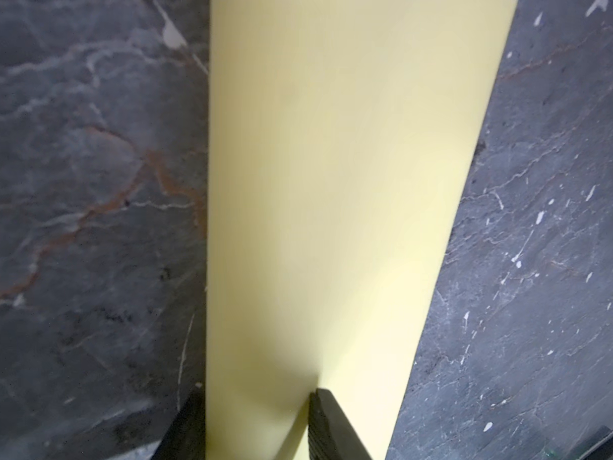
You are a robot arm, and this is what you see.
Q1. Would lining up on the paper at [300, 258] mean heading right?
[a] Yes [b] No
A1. a

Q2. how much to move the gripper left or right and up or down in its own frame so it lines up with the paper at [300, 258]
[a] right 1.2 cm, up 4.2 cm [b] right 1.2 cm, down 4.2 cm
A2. a

